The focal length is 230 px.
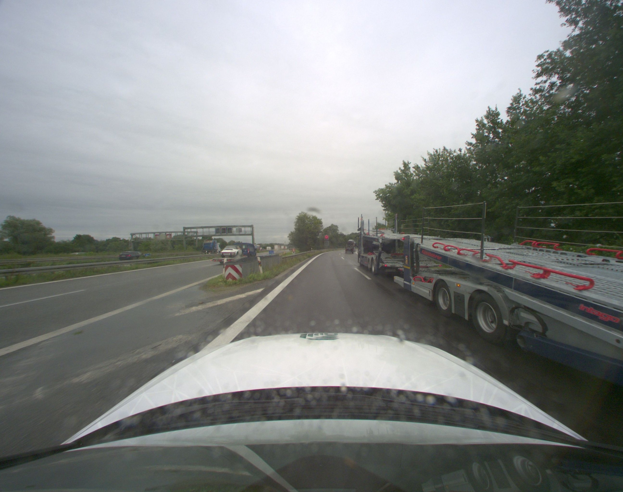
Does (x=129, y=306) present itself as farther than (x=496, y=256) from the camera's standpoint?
Yes

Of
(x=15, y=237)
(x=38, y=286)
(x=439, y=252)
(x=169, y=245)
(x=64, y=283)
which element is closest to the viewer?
(x=439, y=252)

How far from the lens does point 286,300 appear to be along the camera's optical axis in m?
6.66

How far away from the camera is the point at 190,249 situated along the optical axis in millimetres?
70367

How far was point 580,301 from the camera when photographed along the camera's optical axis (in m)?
2.37

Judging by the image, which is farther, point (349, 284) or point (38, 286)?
point (38, 286)

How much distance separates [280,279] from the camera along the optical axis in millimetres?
10788

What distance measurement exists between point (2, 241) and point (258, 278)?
349 feet

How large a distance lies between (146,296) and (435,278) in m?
8.96

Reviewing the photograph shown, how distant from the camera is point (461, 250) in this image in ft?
16.7

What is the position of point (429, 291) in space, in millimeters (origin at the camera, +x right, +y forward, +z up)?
(2806, 5732, -1127)

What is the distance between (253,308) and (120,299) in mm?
4766

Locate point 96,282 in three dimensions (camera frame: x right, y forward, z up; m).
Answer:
(-10.84, 11.49, -1.85)

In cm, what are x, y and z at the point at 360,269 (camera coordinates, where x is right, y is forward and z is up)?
(305, 1604, -170)

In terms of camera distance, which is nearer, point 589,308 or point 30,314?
point 589,308

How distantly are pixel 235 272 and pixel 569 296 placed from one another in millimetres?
9739

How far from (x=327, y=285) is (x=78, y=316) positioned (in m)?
7.13

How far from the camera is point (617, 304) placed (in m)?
2.05

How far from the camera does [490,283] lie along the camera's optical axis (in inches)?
160

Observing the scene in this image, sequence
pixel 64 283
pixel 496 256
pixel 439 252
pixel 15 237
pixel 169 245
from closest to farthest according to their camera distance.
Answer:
pixel 496 256, pixel 439 252, pixel 64 283, pixel 169 245, pixel 15 237

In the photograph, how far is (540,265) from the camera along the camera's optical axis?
3457mm

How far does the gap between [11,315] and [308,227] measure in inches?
1834

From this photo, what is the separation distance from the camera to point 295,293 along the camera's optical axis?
7639 mm
